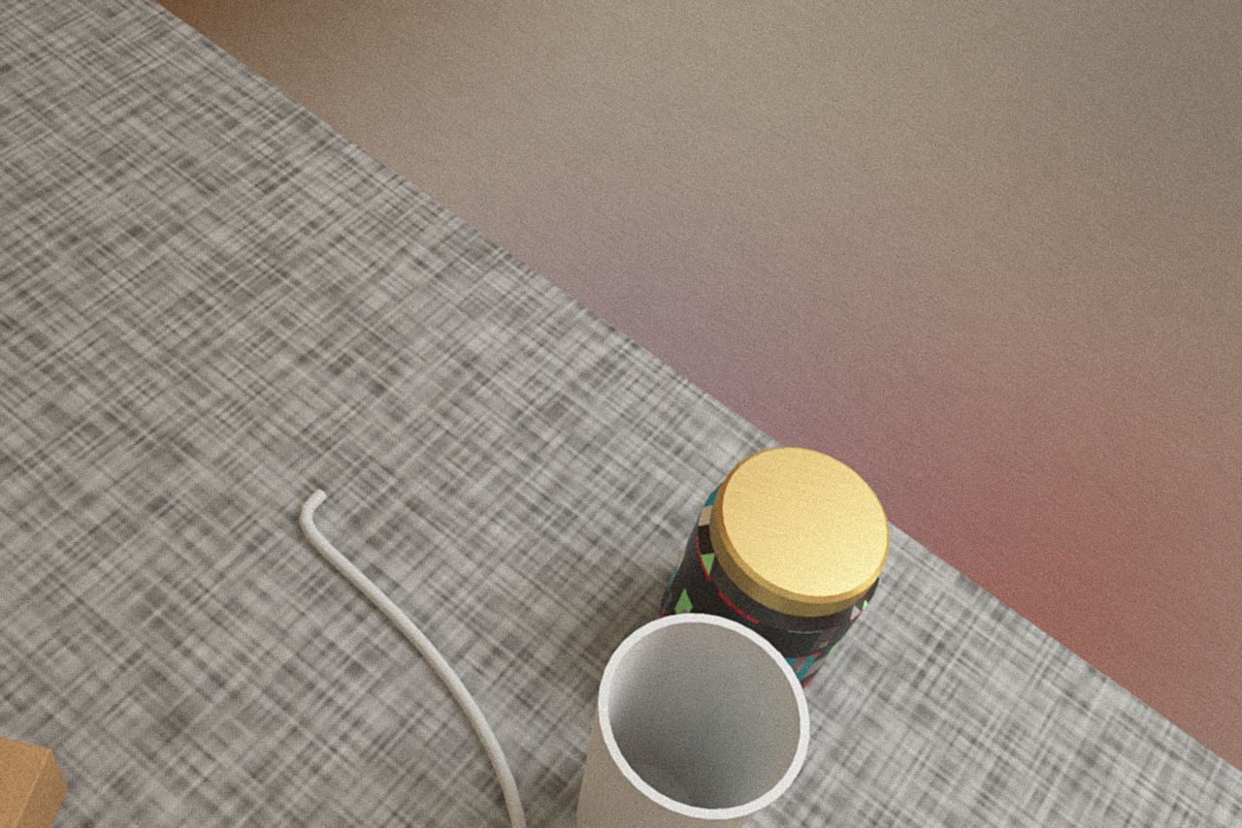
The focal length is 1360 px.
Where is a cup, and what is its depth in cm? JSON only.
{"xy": [692, 728], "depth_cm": 51.6}
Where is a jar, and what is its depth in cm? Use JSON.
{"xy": [785, 554], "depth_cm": 50.2}
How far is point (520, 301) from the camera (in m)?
0.673
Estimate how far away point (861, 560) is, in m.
0.507
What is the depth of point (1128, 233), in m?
2.101
